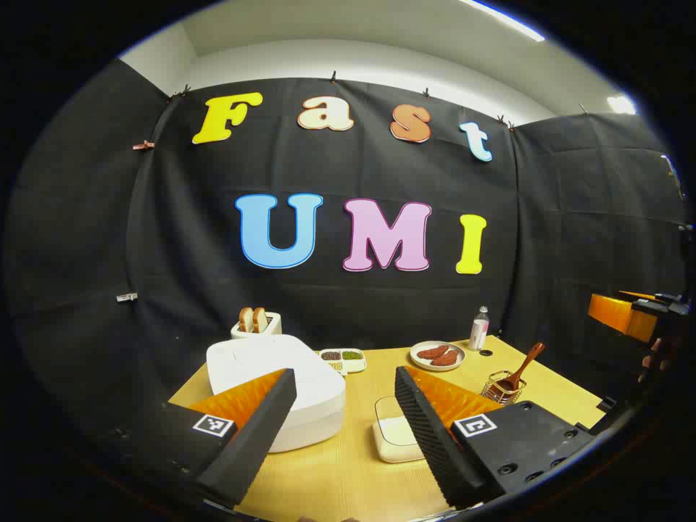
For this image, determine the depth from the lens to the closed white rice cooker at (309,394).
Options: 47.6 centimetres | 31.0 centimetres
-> 31.0 centimetres
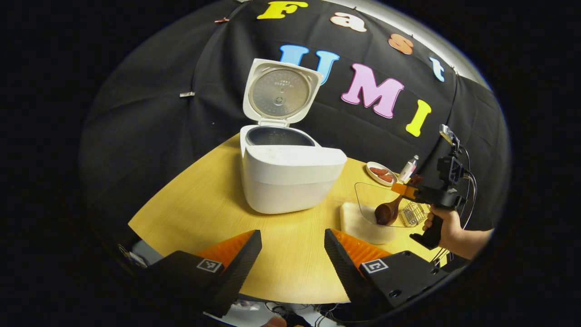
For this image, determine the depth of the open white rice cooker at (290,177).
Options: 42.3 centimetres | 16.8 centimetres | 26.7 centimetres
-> 26.7 centimetres
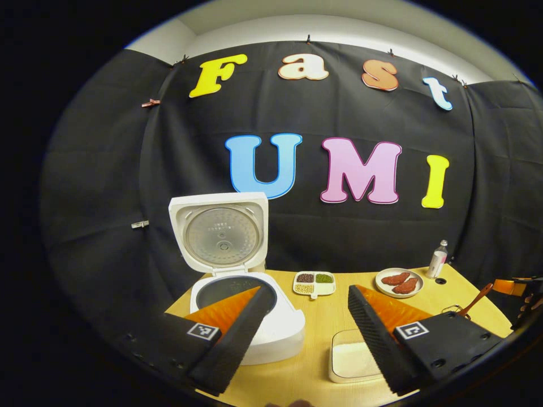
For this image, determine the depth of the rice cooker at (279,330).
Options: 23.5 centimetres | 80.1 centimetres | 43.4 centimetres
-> 23.5 centimetres
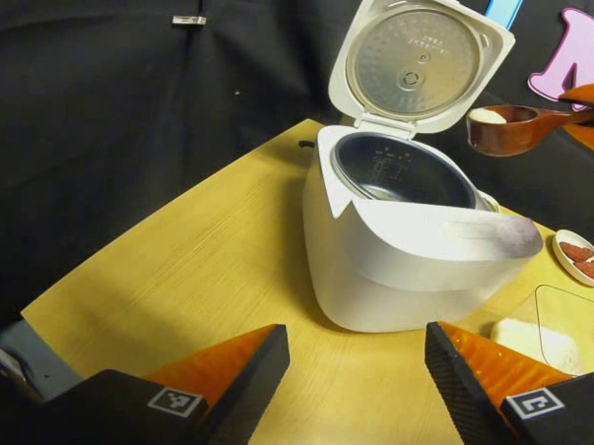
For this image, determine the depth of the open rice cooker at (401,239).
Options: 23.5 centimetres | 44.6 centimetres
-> 23.5 centimetres
